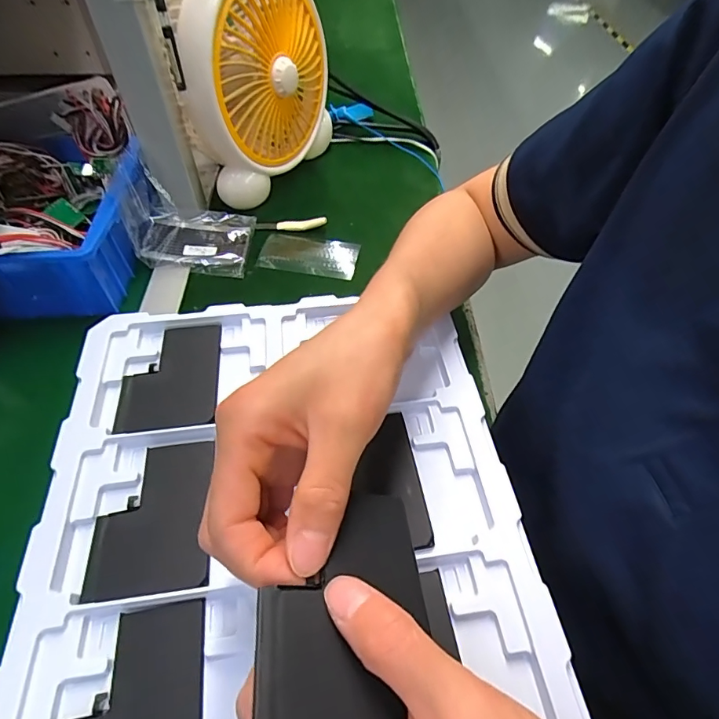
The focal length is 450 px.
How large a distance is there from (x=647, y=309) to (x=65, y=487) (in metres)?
0.338

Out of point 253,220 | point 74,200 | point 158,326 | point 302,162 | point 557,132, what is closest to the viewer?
point 557,132

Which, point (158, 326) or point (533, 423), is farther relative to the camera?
point (158, 326)

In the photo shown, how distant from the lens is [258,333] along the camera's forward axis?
0.363 m

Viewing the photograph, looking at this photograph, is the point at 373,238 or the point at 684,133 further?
the point at 373,238

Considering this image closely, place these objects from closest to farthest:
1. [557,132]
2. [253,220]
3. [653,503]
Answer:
[653,503]
[557,132]
[253,220]

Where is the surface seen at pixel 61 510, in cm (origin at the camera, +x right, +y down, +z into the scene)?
(-17.7, 9.0, 26.9)

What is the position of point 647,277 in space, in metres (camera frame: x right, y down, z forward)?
(0.139, -0.040, 0.219)

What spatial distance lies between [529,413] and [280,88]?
0.439 meters

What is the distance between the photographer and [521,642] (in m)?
0.233

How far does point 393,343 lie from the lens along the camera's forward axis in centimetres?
20.3

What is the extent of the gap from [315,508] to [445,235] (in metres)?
0.221

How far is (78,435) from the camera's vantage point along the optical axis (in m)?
0.296

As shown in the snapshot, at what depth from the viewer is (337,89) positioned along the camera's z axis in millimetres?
628

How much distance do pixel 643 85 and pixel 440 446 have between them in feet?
0.762

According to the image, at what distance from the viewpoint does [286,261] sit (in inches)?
20.22

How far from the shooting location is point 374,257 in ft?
1.717

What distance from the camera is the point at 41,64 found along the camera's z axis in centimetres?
49.1

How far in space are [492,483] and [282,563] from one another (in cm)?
15.9

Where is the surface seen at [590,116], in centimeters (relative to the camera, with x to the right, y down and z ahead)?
(13.9, -14.6, 27.3)

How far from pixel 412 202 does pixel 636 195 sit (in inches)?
15.10

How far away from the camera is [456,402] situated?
316 millimetres
